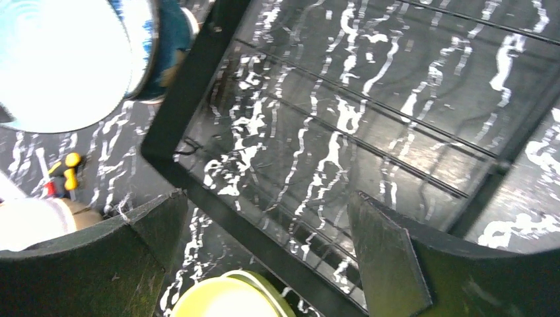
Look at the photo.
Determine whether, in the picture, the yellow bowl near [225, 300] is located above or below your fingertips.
below
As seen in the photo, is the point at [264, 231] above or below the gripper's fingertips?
below
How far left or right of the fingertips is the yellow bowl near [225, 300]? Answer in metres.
0.047 m to the left
